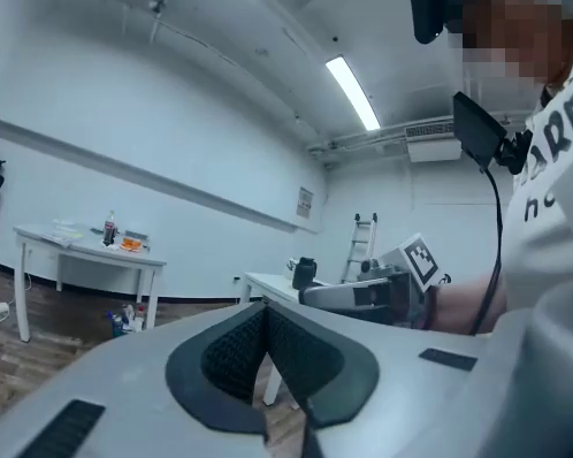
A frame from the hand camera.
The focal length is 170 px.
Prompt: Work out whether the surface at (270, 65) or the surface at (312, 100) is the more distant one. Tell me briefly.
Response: the surface at (312, 100)

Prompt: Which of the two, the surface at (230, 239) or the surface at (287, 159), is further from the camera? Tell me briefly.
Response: Probably the surface at (287, 159).

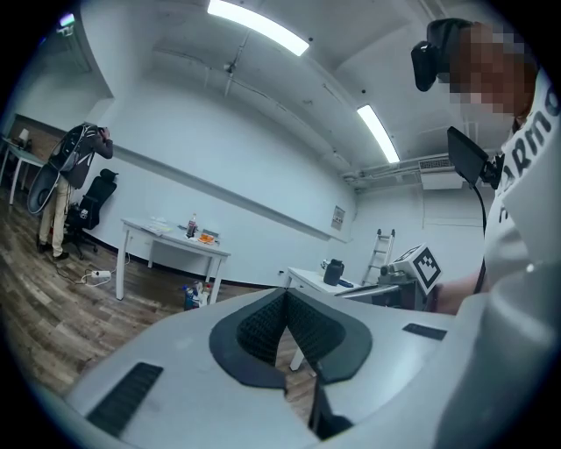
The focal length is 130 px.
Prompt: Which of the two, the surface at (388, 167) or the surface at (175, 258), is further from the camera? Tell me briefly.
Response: Probably the surface at (388, 167).

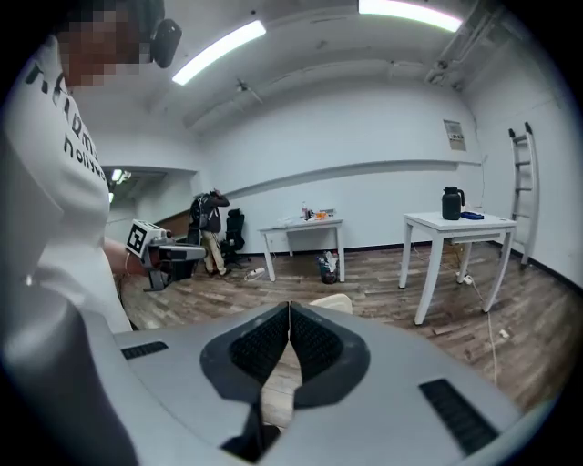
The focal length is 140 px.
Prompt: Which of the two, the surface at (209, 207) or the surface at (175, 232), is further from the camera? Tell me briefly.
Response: Probably the surface at (175, 232).

